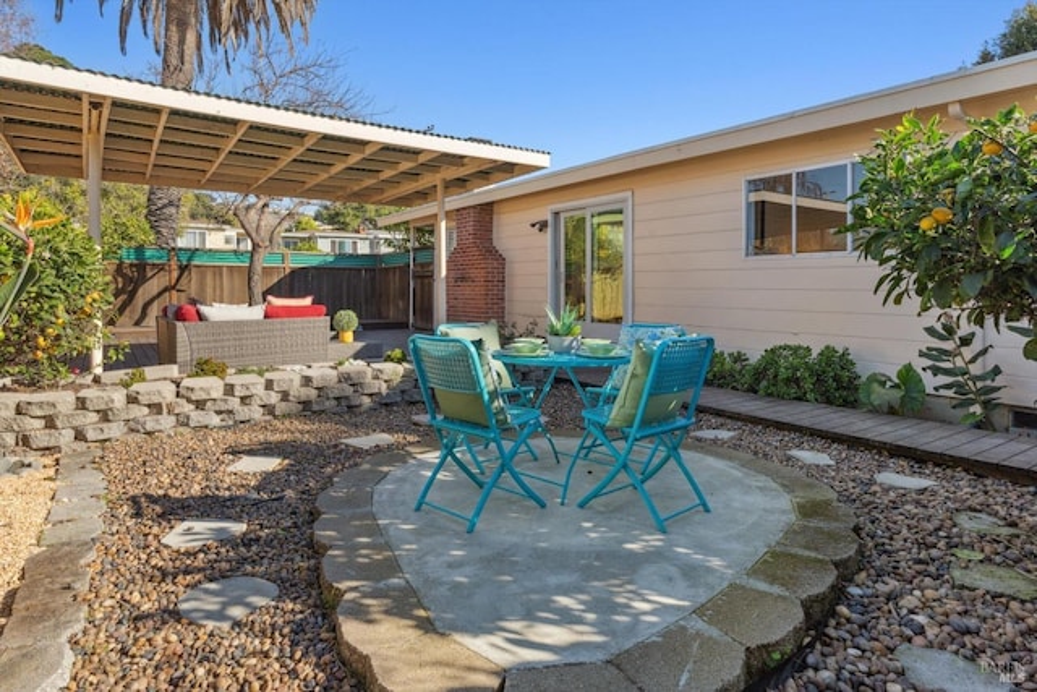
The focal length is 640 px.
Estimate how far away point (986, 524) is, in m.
3.050
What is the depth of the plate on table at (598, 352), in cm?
377.9
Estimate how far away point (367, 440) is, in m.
4.676
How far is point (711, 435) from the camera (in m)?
4.902
